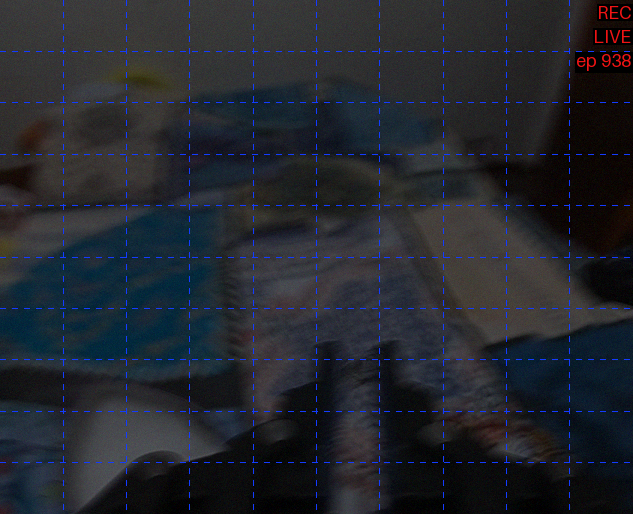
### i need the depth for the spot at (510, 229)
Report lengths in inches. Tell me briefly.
The depth is 16.6 in.

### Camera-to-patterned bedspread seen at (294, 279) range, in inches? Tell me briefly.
13.3 in from the camera.

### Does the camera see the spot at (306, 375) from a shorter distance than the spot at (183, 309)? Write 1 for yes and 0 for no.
1

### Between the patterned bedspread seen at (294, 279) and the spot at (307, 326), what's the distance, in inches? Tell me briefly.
It comes to 2.3 in.

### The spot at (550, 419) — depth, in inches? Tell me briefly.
It's roughly 7.5 in from the lens.

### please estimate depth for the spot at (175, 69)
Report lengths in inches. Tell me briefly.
The depth is 49.9 in.

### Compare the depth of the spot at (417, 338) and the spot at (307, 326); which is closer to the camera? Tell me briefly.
Should be the spot at (417, 338).

